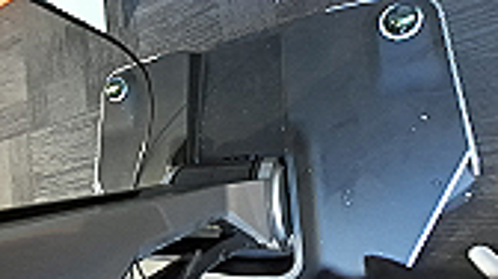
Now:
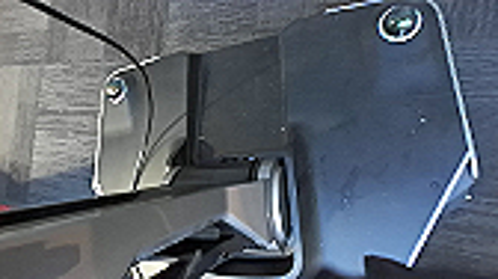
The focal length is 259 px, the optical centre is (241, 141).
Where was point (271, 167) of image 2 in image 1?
moved
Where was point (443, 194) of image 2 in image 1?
moved
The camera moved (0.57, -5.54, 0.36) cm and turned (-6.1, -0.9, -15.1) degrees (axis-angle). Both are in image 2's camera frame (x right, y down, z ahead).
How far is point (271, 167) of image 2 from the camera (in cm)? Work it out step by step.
In image 1: it moved, so can't triangulate
Depth by eye ~ 34.9 cm
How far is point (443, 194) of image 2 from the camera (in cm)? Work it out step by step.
In image 1: it moved, so can't triangulate
Depth by eye ~ 32.3 cm
